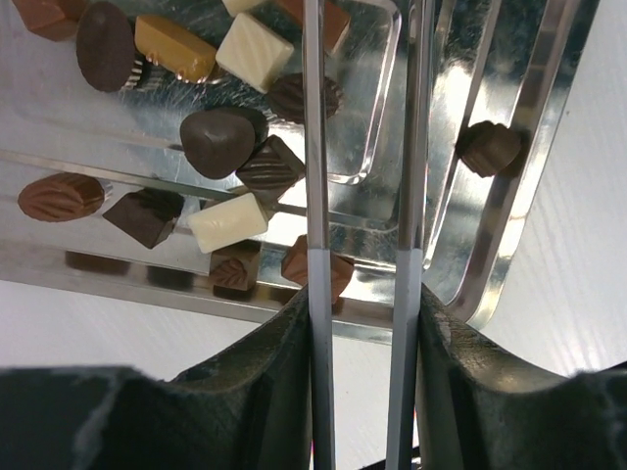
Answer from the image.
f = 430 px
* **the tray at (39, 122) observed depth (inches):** 8.1
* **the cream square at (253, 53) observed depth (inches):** 7.2
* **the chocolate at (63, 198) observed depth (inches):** 8.0
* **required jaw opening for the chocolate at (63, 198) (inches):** 0.9
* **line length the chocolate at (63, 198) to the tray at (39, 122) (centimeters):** 4.0
